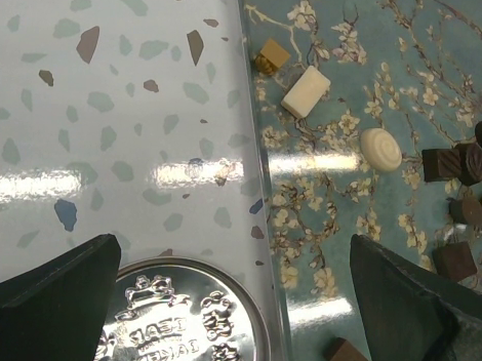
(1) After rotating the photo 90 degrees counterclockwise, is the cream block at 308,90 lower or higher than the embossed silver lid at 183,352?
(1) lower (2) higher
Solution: 2
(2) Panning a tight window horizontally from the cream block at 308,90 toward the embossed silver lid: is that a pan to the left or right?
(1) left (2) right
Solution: 1
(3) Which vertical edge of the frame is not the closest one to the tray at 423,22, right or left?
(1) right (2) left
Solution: 2
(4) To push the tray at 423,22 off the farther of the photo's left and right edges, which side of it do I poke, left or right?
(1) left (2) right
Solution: 2
